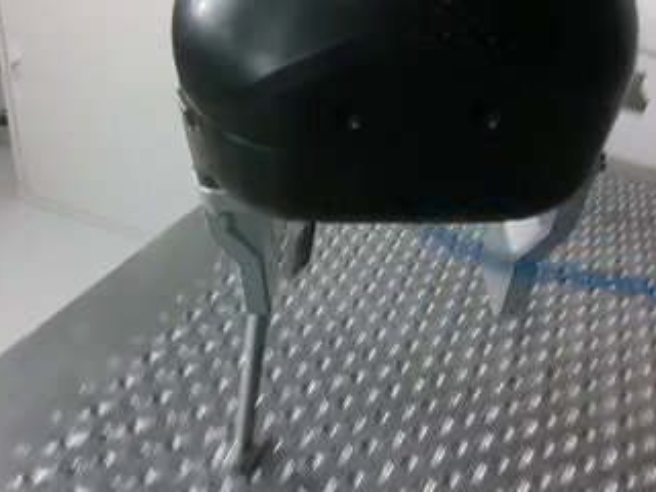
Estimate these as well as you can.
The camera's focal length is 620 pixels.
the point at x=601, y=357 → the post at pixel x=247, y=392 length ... 23cm
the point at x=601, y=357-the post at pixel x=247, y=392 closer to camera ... The post at pixel x=247, y=392
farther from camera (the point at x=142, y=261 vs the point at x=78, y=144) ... The point at x=78, y=144
